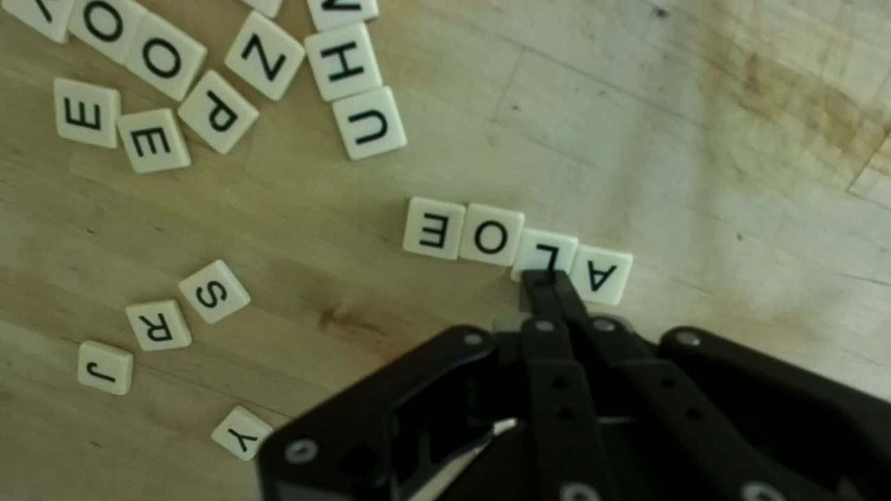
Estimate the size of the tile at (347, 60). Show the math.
Physical size ≈ 1.9 cm
Opposite edges: (312, 70), (374, 53)
Size in the image = √((374 − 312)² + (70 − 53)²) = 64 px
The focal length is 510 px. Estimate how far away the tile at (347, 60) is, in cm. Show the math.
Depth = focal length × physical size ÷ size in the image = 510 × 1.9 ÷ 64 = 15.1 cm
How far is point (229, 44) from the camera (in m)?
0.154
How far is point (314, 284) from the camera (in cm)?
18.2
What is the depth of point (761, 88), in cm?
14.9
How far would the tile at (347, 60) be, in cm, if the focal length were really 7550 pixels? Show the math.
Depth = focal length × physical size ÷ size in the image = 7550 × 1.9 ÷ 64 = 224.1 cm
